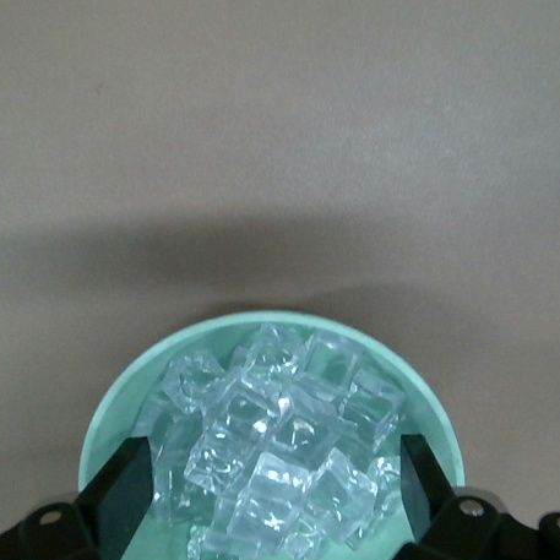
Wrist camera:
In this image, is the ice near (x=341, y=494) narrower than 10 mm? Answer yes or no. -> no
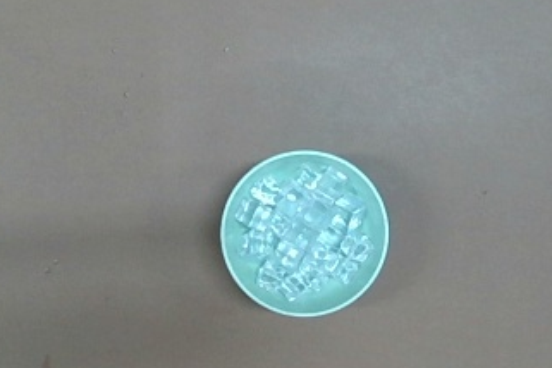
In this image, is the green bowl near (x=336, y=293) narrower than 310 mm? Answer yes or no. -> yes
